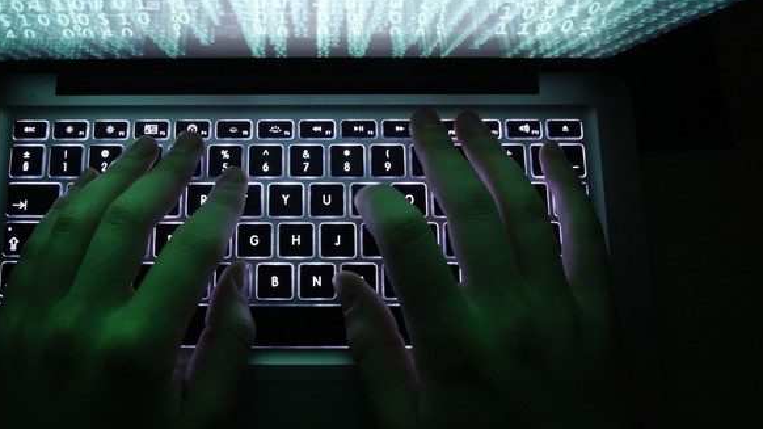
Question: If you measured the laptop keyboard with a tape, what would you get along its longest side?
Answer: About 0.269 m.

